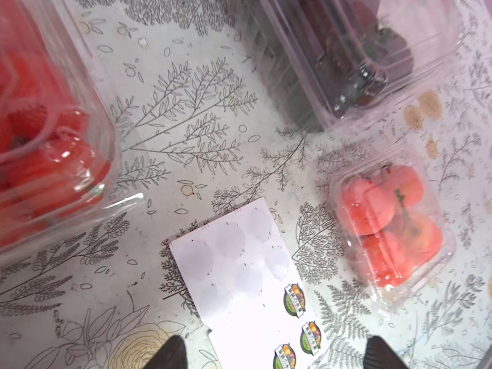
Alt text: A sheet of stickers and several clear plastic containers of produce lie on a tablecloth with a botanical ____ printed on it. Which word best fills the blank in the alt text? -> Pattern
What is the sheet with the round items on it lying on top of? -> Tablecloth
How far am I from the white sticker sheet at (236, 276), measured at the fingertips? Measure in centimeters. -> 9.0 cm.
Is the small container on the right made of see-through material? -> Yes, the small container on the right is see-through.
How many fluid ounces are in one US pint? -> There are 16 US fluid ounces in one US pint.
